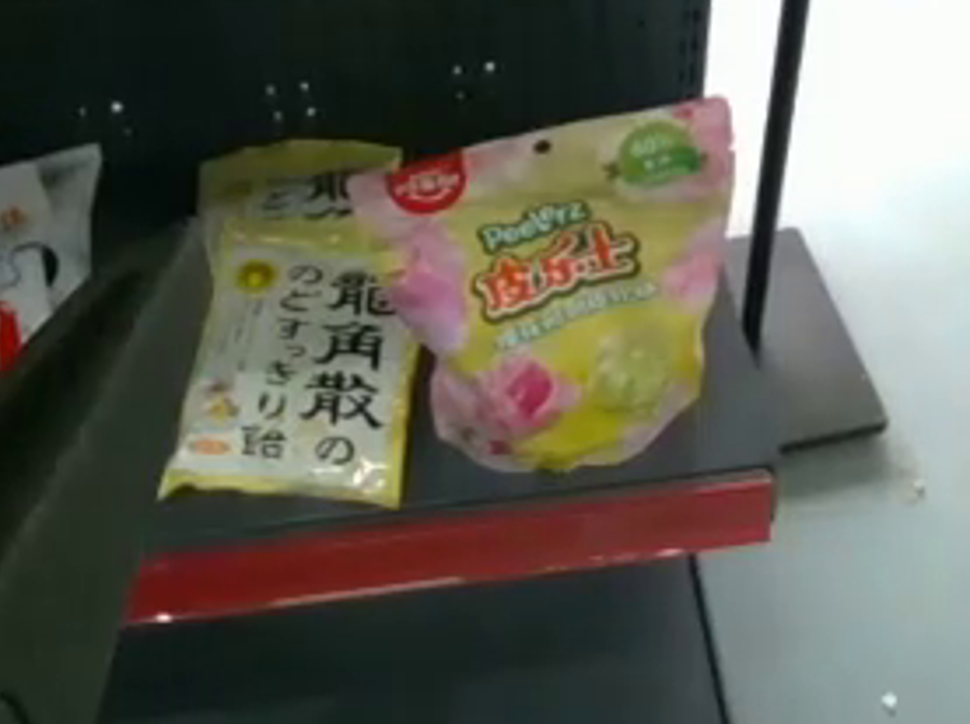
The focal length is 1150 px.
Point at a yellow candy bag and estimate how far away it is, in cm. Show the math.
Location: (548, 232)
Edges: (415, 331), (720, 266)
Size in pixels = √((720 - 415)² + (331 - 266)²) = 312 px
True size ≈ 15.2 cm
Distance from the camera = focal length · true size / size in pixels = 1150 · 15.2 / 312 = 56.0 cm
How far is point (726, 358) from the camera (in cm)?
67.4
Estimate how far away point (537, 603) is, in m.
1.002
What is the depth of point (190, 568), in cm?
61.2
